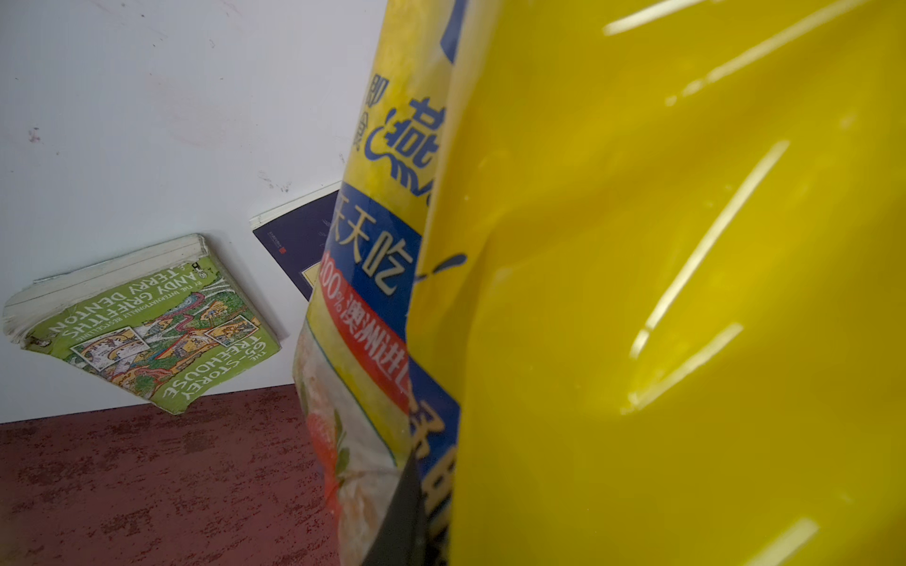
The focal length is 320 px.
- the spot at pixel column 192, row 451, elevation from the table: 4 centimetres
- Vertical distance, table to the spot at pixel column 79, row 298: 3 centimetres
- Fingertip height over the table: 27 centimetres
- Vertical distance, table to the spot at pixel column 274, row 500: 14 centimetres
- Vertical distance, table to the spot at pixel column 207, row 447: 4 centimetres
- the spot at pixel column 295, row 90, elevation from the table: 0 centimetres
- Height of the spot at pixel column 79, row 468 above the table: 3 centimetres
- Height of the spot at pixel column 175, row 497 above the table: 9 centimetres
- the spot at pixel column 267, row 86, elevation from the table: 0 centimetres
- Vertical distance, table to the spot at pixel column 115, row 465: 3 centimetres
